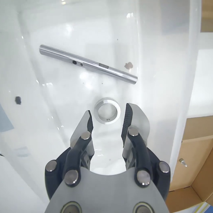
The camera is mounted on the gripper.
Which one is more distant from the lens: point x=151, y=92 or the steel rod at x=88, y=63? Reply in plain English.
Answer: When point x=151, y=92 and the steel rod at x=88, y=63 are compared by camera distance, the farther is point x=151, y=92.
Which one is more distant from the lens: point x=61, y=19 or point x=191, y=89? Reply in plain English.
Answer: When point x=61, y=19 and point x=191, y=89 are compared by camera distance, the farther is point x=191, y=89.
Which one is more distant from the lens: point x=205, y=110 or point x=121, y=91? Reply in plain English.
Answer: When point x=205, y=110 and point x=121, y=91 are compared by camera distance, the farther is point x=205, y=110.
Measure the steel rod at x=88, y=63 to point x=121, y=91, straight line. In millimeters, please. Reply in plain English.
Answer: Straight-line distance, the steel rod at x=88, y=63 to point x=121, y=91: 76 millimetres.
Is point x=96, y=114 out past 100 millimetres from the camera? Reply YES or NO.
Answer: YES
